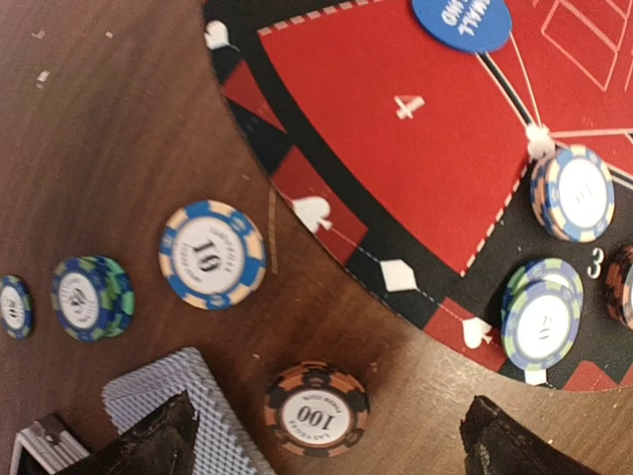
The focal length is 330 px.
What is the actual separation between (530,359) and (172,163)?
0.175 meters

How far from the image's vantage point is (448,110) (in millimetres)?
123

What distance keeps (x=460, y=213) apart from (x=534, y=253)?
0.040 m

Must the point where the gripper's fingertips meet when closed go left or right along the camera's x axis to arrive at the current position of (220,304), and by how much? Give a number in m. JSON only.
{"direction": "left", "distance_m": 0.040}

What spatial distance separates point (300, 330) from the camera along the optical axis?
0.437 feet

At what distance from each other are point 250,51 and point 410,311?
0.129 meters

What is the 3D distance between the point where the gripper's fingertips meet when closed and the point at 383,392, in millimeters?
47

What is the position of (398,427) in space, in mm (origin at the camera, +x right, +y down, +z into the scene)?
(33, 81, 133)

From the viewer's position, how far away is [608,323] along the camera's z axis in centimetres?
12.3

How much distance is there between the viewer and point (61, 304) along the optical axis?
0.411ft

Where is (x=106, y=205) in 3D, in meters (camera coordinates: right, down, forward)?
(-0.105, -0.020, 0.136)

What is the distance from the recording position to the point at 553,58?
0.118 meters

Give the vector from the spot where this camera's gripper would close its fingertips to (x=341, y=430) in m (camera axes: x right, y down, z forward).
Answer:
(0.005, 0.019, 0.024)

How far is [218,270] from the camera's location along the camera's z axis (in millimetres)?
117

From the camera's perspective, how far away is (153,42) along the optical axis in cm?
13.0

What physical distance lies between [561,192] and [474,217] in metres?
0.039

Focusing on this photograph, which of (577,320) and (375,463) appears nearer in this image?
(577,320)

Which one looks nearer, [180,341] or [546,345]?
[546,345]

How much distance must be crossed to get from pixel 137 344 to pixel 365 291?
110mm

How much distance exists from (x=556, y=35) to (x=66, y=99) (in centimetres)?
26.3

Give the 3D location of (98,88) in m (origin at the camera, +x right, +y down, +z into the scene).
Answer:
(-0.119, -0.083, 0.133)

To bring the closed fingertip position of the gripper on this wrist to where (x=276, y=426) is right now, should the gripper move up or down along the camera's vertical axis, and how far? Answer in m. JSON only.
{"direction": "down", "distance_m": 0.018}

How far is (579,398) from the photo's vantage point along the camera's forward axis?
12.8cm

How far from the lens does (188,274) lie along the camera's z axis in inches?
4.62
